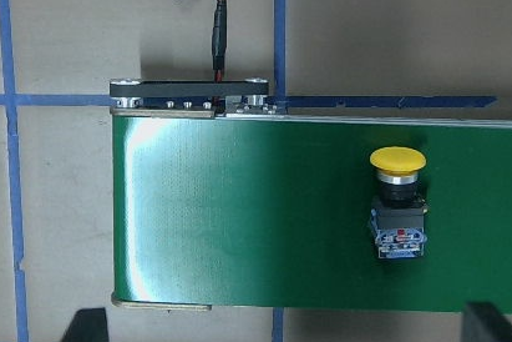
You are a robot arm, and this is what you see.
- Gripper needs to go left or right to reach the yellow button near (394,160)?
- right
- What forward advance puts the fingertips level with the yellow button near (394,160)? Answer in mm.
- around 261 mm
